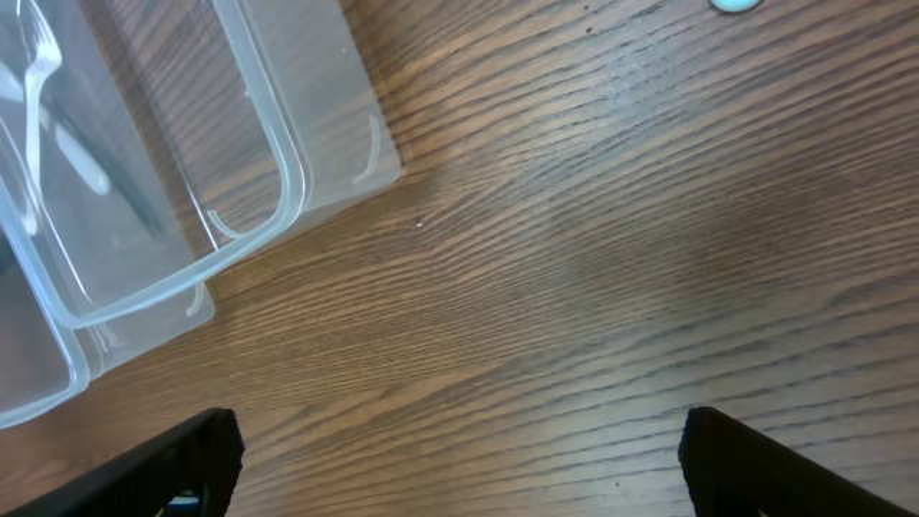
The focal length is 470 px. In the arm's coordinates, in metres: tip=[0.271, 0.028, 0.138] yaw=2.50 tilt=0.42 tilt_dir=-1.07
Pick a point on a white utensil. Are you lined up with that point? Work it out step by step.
White utensil: pixel (88, 167)
Spot straight below the gripper: (570, 258)
Offset right in the picture: about -0.371 m
Offset up in the picture: about 0.032 m
Picture right, in the arm's axes = (cos(yaw), sin(yaw)) = (cos(2.50), sin(2.50)) = (-0.801, 0.598)
Picture up, in the arm's axes = (-sin(yaw), cos(yaw)) = (-0.598, -0.801)
Move = offset right * picture right + offset up * picture up = -0.371 * (-0.801, 0.598) + 0.032 * (-0.598, -0.801) = (0.278, -0.247) m
Target = tip + move = (0.271, 0.028) + (0.278, -0.247) = (0.549, -0.219) m
Distance to move = sqrt(0.278^2 + (-0.247)^2) = 0.372 m
Lined up (within 0.02 m)? 0.372 >= 0.02, so no
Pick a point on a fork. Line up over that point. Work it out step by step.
Fork: pixel (46, 63)
Spot straight below the gripper: (570, 258)
Offset right in the picture: about -0.399 m
Offset up in the picture: about 0.109 m
Picture right, in the arm's axes = (cos(yaw), sin(yaw)) = (cos(2.50), sin(2.50)) = (-0.801, 0.598)
Picture up, in the arm's axes = (-sin(yaw), cos(yaw)) = (-0.598, -0.801)
Move = offset right * picture right + offset up * picture up = -0.399 * (-0.801, 0.598) + 0.109 * (-0.598, -0.801) = (0.254, -0.326) m
Target = tip + move = (0.271, 0.028) + (0.254, -0.326) = (0.525, -0.298) m
Distance to move = sqrt(0.254^2 + (-0.326)^2) = 0.413 m
Lined up before the move (within 0.02 m)? 0.413 >= 0.02, so no
